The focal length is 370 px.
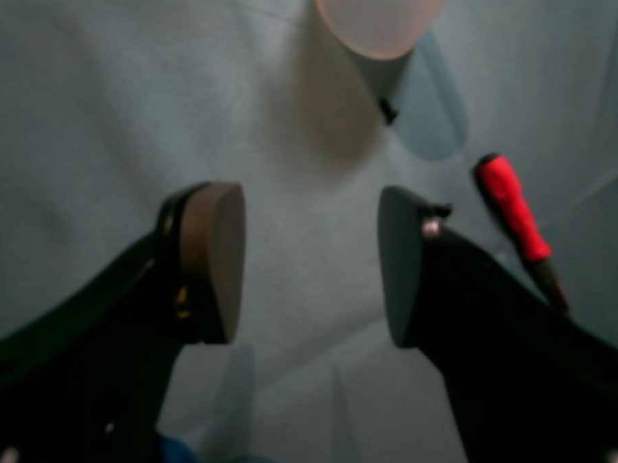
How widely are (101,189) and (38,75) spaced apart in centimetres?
6.2

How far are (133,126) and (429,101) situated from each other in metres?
0.195

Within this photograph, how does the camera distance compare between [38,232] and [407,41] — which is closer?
[38,232]

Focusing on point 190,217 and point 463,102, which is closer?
point 190,217

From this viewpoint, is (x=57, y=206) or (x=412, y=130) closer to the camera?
(x=57, y=206)

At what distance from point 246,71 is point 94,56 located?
0.258 ft

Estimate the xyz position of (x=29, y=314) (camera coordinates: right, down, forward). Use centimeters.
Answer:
(-12.3, 3.7, 16.4)

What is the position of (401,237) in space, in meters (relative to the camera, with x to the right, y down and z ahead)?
(0.024, 0.002, 0.096)

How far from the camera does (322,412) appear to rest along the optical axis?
0.675 feet

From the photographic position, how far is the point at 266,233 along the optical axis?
20.9 centimetres

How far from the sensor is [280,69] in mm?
227

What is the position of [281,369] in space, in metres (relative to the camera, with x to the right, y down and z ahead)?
(-0.015, 0.074, 0.201)

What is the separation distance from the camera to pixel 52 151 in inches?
6.94

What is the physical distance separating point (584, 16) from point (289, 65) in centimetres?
32.5

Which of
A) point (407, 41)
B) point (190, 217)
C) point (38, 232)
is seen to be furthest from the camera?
point (407, 41)

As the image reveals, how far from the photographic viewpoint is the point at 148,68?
0.651 feet

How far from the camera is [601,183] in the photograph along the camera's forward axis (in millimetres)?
326

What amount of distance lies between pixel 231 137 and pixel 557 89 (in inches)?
11.49

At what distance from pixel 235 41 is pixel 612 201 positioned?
1.121 ft

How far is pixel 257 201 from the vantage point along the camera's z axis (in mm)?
210

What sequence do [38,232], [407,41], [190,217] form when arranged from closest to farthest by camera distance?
1. [190,217]
2. [38,232]
3. [407,41]

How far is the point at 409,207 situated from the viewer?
0.300 ft

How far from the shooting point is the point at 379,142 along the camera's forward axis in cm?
24.6
